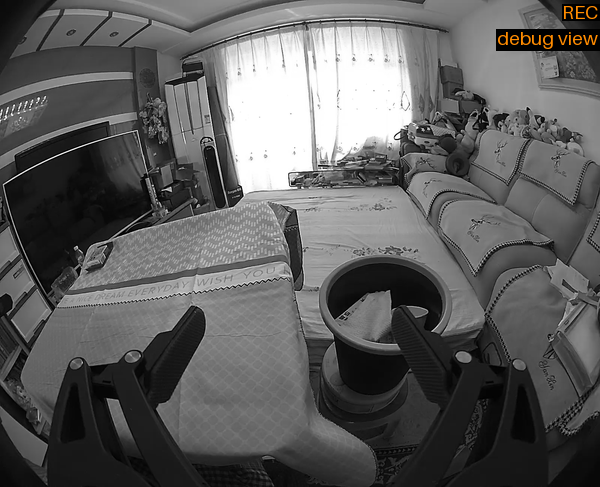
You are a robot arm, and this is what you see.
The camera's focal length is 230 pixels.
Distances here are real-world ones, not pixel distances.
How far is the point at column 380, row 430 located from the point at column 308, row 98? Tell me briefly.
Roughly 3.00 m.
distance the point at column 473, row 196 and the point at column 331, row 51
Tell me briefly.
Looks like 2.23 m.
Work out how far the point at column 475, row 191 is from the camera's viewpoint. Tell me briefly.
I'd say 1.31 m.
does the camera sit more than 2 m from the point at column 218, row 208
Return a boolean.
True
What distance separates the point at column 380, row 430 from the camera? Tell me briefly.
0.51 m.
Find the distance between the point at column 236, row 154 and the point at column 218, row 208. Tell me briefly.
Roughly 0.80 m in a straight line.
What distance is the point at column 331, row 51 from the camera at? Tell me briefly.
Somewhere near 1.98 m.
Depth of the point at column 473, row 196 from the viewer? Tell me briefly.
Around 1.25 m.
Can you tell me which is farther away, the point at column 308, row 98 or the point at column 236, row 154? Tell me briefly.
My answer is the point at column 236, row 154.
